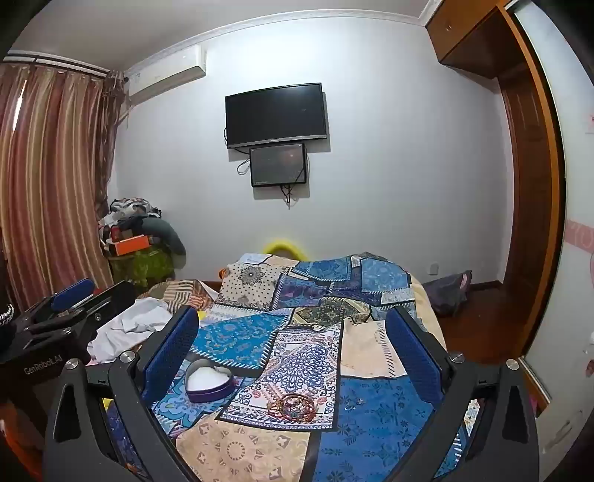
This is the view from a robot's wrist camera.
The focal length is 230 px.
Prompt: What's the range from the camera to the heart-shaped tin?
Response: approximately 1.2 feet

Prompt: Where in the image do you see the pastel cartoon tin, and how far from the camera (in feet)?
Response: not in view

Prompt: Tell me the distance from the camera to the spot at pixel (x=335, y=71).
Response: approximately 4.4 feet

Prompt: What is the depth value of the patchwork quilt at (x=371, y=419)?
Response: approximately 0.8 feet

